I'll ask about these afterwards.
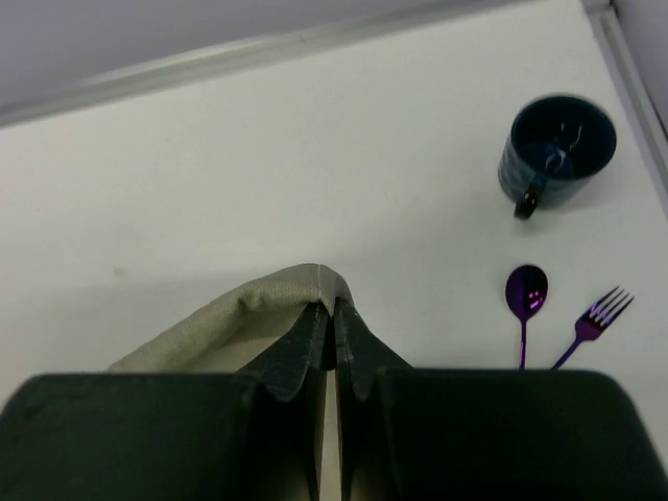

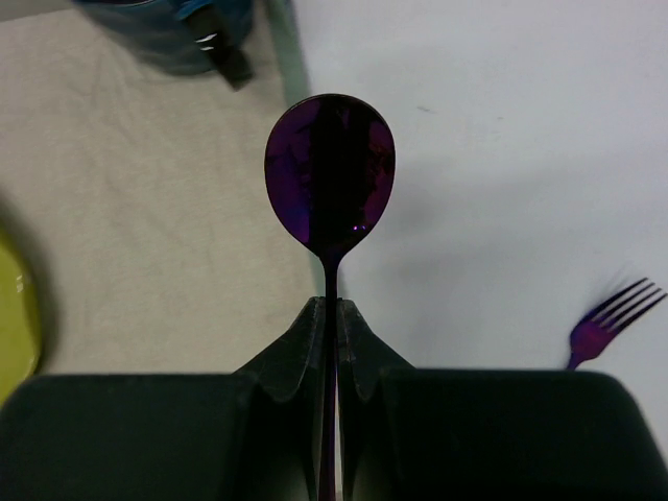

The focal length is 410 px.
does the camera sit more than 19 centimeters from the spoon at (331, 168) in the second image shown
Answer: No
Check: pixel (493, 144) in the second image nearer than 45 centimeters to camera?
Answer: Yes
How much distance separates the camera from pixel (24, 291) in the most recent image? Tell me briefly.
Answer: 22.6 centimeters or so.
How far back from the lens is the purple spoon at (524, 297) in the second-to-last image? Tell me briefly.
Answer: Approximately 39.6 centimeters.
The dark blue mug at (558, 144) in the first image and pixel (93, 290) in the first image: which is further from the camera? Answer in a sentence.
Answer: Pixel (93, 290) in the first image is the more distant one.
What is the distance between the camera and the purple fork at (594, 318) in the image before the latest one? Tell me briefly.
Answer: Roughly 39.7 centimeters from the viewpoint.
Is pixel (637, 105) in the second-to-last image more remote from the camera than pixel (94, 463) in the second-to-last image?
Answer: Yes
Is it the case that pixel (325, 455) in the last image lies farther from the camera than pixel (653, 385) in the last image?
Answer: No
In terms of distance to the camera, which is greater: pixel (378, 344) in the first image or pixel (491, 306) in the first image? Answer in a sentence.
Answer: I'd go with pixel (491, 306) in the first image.
